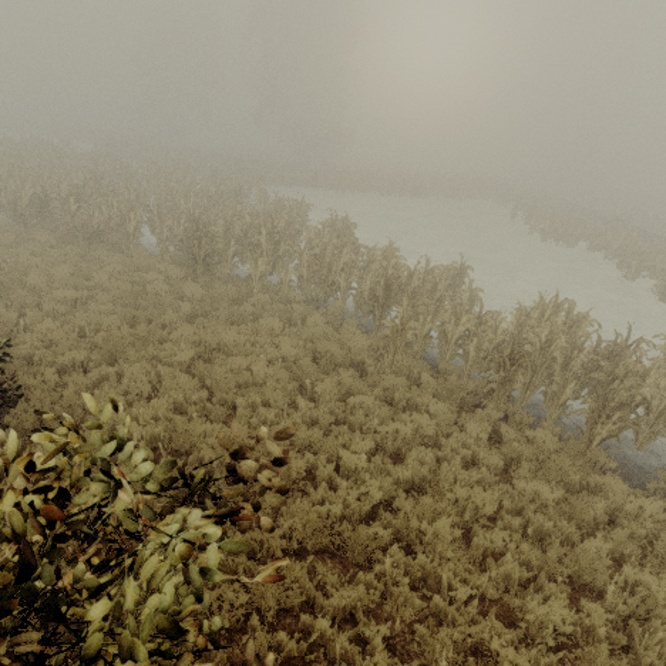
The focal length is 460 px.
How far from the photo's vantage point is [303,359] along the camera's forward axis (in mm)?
9357

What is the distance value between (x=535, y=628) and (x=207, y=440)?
16.5ft

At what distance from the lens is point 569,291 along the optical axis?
21.2m

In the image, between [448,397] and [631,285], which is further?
[631,285]

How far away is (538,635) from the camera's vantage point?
16.5ft

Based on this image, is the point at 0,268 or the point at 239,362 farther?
the point at 0,268

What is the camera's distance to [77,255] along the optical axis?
1480 cm

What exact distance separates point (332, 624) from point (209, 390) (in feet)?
16.9

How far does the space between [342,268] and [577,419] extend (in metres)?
7.97

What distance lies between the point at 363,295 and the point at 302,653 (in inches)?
411

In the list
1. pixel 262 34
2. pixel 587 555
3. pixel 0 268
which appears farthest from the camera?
pixel 262 34

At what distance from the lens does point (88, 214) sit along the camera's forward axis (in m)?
16.3

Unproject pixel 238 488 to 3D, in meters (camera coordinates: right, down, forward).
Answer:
(-0.59, 0.98, 2.72)

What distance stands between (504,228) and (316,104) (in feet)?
96.7

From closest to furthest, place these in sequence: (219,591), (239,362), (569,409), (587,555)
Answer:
(219,591), (587,555), (239,362), (569,409)

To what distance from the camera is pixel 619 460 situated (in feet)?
28.9

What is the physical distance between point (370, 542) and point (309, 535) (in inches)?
32.8

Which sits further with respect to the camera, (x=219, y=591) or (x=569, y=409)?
(x=569, y=409)

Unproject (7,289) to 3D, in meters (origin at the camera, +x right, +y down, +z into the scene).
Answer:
(-8.07, -1.05, 10.86)
